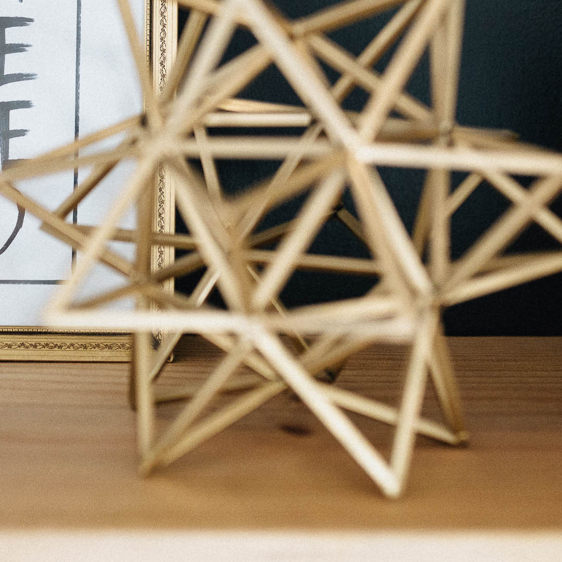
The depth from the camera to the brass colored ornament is 451 mm.
